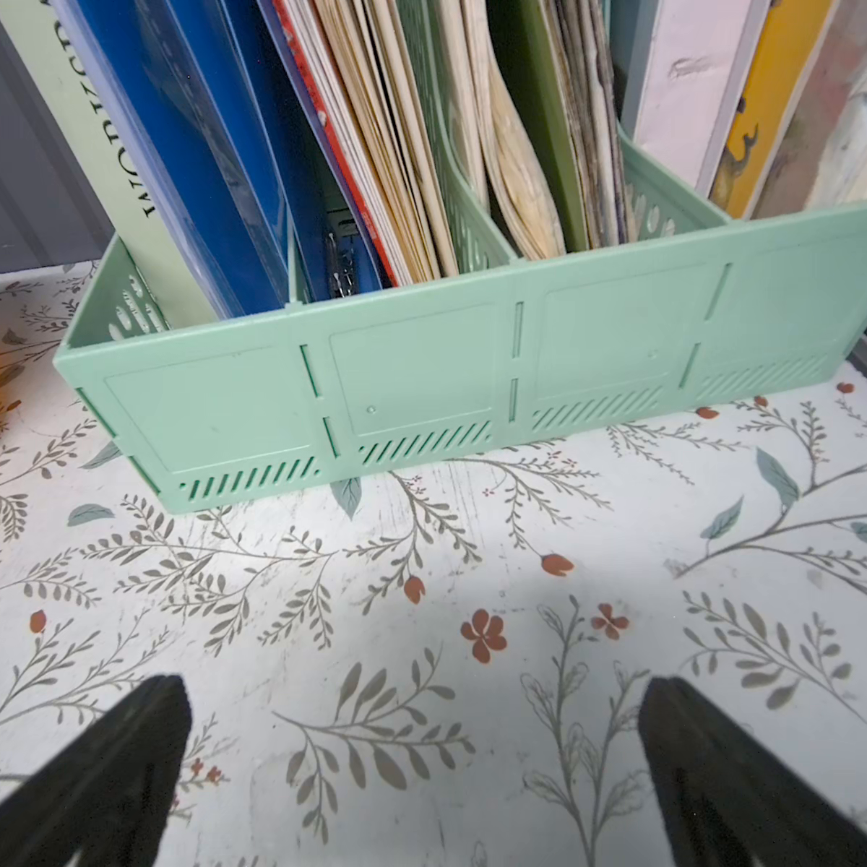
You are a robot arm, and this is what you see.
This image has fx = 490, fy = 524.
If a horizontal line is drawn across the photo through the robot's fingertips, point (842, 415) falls above it.
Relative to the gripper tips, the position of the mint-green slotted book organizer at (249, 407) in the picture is higher.
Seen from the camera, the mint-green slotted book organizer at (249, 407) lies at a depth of 19.7 centimetres.
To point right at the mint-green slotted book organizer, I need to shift 7.0 centimetres to the left and 0.5 centimetres up.
